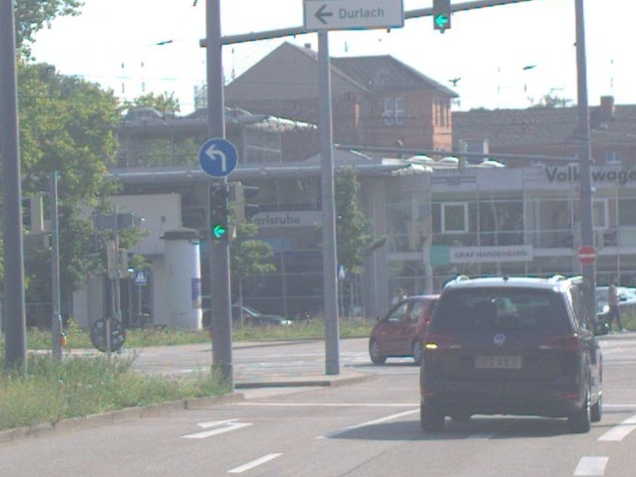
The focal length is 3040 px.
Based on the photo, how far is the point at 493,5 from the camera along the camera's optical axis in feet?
149

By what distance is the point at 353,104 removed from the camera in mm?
52933

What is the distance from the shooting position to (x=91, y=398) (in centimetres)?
3398

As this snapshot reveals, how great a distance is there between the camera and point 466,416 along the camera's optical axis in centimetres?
3364

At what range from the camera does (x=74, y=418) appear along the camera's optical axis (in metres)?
32.5

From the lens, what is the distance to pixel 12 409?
99.0 ft

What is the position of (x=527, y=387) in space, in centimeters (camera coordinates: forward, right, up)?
(3278, 224, -159)

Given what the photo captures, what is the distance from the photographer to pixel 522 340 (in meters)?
32.8

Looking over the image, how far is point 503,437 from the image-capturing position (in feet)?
104

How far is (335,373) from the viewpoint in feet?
164
